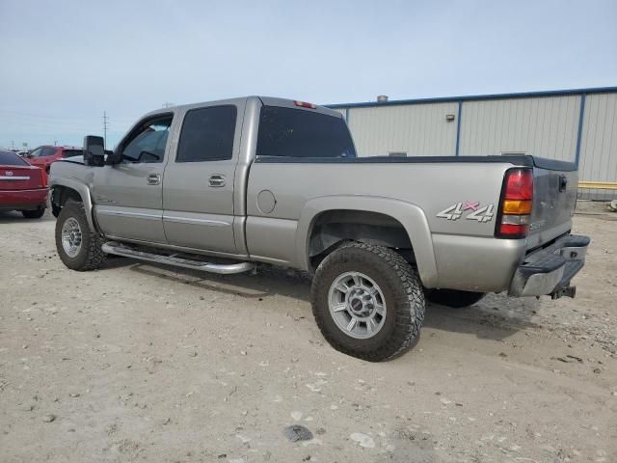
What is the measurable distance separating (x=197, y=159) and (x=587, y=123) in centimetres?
1571

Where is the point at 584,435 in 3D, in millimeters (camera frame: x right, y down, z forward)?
(1484, 1095, 2514)

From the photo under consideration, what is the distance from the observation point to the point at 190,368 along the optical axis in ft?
10.5

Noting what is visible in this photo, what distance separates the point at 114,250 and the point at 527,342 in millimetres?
4312

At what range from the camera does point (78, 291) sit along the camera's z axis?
493cm

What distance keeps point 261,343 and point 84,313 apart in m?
1.77

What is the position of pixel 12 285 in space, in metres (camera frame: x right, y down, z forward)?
(-3.23, 0.58, 5.11)

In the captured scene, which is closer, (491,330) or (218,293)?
(491,330)

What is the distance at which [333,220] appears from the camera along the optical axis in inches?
144

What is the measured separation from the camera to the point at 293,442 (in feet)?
7.86

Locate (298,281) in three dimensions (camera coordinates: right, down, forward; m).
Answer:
(-0.12, 0.59, 5.60)

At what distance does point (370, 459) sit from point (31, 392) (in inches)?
80.6

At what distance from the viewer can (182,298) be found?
4.77 m

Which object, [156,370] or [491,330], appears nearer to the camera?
[156,370]

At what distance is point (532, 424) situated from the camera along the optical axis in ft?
8.57

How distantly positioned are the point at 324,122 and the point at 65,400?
3440 mm

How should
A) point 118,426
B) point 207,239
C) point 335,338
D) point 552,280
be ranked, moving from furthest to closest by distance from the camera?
point 207,239 > point 335,338 > point 552,280 > point 118,426

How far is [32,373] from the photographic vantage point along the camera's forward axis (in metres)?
3.05

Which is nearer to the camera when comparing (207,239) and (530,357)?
(530,357)

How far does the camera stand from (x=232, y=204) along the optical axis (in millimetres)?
4047

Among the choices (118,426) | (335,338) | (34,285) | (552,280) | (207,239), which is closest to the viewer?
(118,426)

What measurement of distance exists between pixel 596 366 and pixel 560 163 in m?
1.50

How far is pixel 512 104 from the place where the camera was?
16734 millimetres
